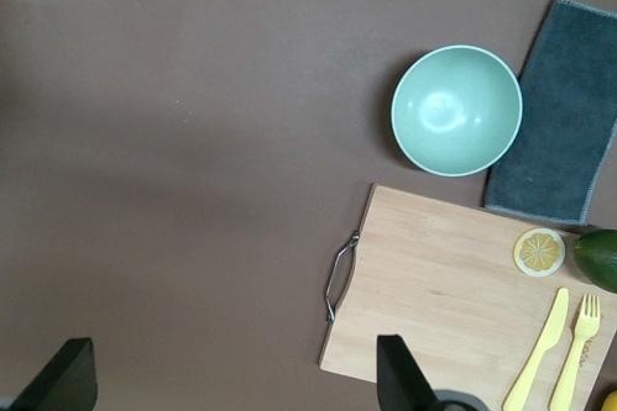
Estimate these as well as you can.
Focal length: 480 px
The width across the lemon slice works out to 6 cm.
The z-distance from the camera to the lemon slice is 55 cm.
